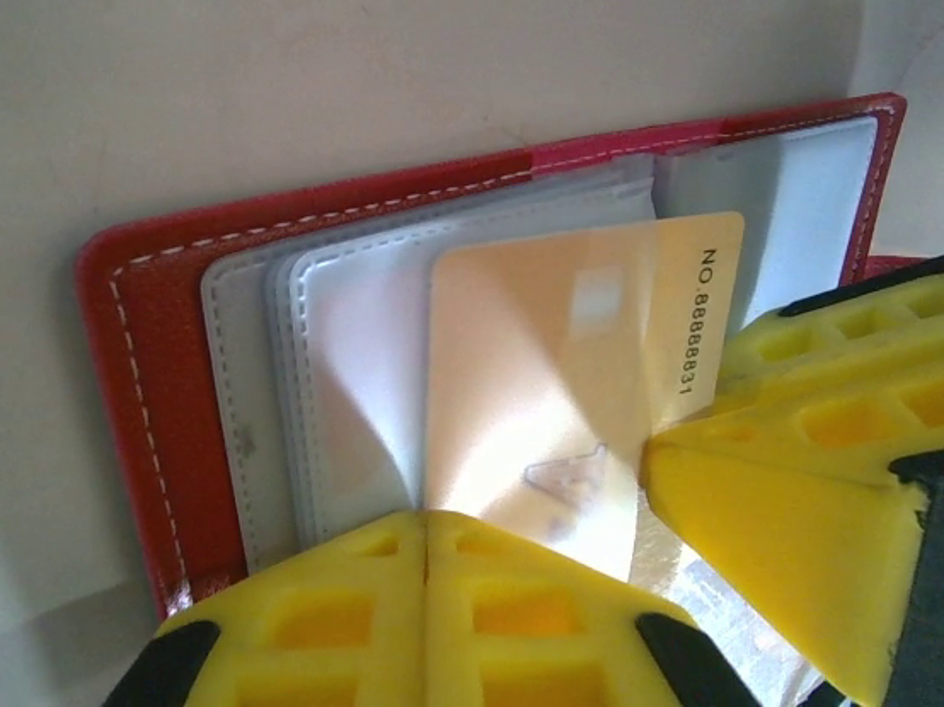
Looking at this wrist-camera photo, should the end effector go up or down to be pointed right at the gold credit card at 552,384?
Answer:
up
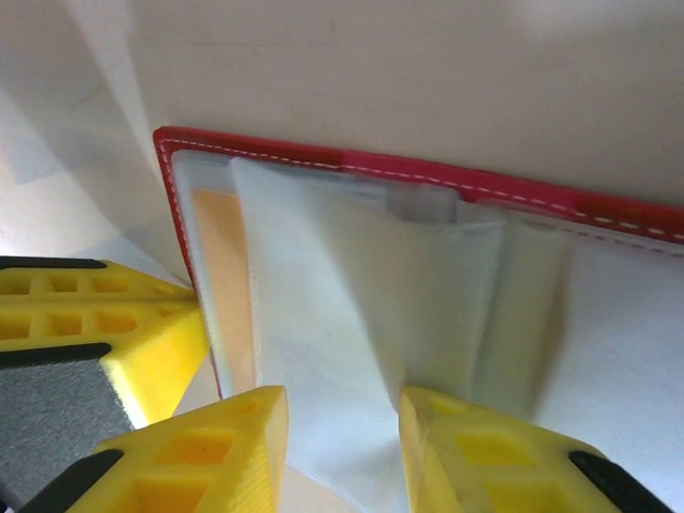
Looking at this wrist-camera photo, should the end effector go up or down to be pointed right at the raised pale sleeve at 342,321?
Answer:
up
